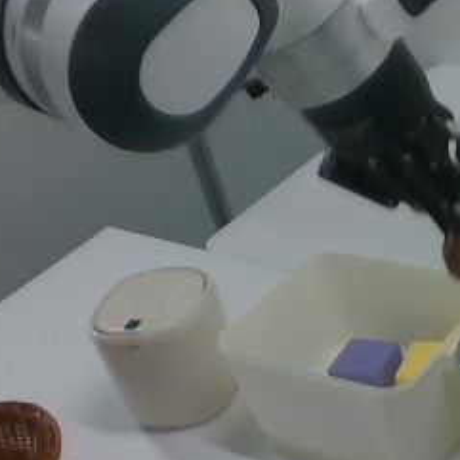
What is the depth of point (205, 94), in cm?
55.6
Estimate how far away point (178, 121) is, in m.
0.555
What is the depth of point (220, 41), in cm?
54.9
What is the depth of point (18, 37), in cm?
56.2
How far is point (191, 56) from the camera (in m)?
0.543
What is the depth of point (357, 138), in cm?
67.7
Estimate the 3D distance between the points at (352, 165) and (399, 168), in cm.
3.7
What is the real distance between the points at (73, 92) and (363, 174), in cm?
26.2
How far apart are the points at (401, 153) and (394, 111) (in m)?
0.048
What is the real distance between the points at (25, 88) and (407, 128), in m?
0.217
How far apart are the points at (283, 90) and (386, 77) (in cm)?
5.9
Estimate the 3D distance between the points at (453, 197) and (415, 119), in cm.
9.0
